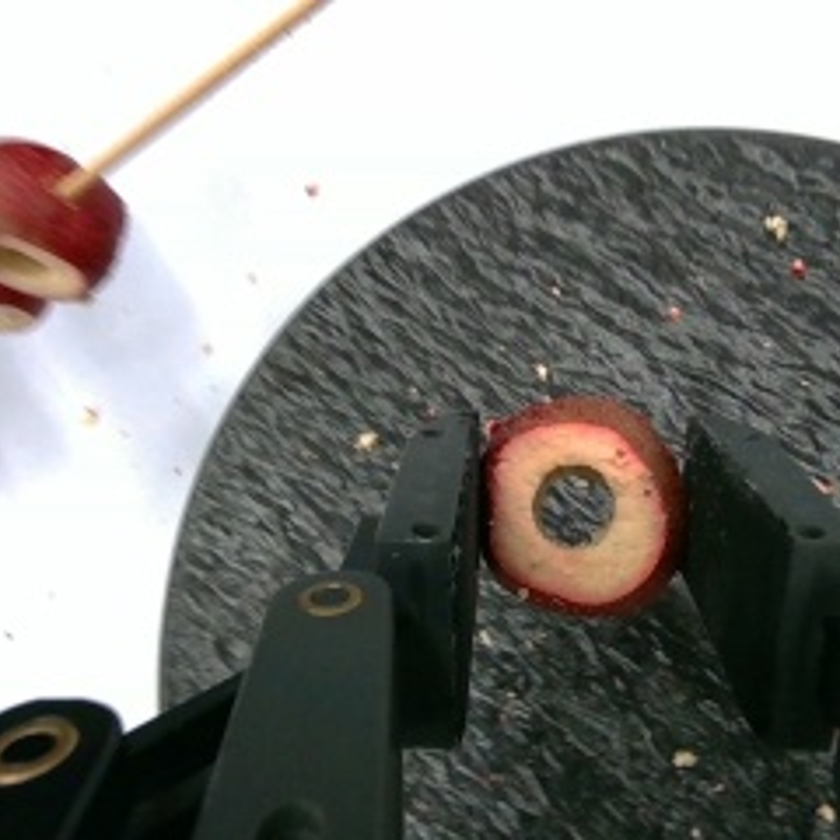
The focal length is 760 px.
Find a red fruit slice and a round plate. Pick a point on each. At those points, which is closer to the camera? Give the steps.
Red fruit slice: pixel (582, 435), depth ~ 8.4 cm
Round plate: pixel (586, 278), depth ~ 17.6 cm
Depths: 8.4 < 17.6
Closer: red fruit slice
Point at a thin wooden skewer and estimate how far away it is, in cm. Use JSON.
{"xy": [78, 183], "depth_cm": 13.3}
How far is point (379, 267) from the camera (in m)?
0.18
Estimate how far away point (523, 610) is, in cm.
16.2
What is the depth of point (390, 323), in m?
0.18
